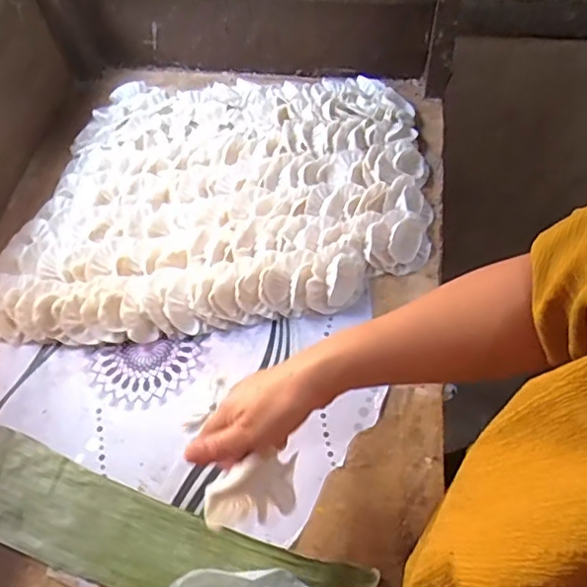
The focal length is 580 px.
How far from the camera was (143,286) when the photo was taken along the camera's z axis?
24.53 inches

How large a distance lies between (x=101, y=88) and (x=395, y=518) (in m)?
0.71

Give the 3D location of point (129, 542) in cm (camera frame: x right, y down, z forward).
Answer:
(-14.4, 21.8, 54.5)

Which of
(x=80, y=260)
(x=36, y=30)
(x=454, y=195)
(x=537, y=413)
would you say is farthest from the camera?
(x=454, y=195)

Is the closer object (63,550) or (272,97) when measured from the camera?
(63,550)

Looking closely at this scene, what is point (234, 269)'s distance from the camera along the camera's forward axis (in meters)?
0.63

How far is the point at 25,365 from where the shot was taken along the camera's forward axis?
2.079 feet

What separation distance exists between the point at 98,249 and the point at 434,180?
411 millimetres

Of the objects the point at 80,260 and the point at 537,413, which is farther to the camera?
the point at 80,260

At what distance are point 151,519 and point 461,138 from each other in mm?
843

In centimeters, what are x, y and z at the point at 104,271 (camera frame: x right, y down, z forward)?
(-20.7, -2.5, 65.2)

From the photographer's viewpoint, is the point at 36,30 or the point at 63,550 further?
the point at 36,30

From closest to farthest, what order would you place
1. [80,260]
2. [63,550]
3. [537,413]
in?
[537,413] < [63,550] < [80,260]

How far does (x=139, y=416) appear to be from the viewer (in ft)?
1.98

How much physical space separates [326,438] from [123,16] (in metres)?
0.62

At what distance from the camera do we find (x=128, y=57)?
84.6cm

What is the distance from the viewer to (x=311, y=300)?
62.8 cm

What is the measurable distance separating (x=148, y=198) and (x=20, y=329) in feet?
0.65

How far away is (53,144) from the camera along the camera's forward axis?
84.9cm

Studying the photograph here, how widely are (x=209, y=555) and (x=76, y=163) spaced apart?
0.49 metres

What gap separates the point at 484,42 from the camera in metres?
0.81

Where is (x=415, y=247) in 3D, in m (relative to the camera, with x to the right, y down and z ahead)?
(0.145, -0.055, 0.682)

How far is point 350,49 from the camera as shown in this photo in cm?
78.3
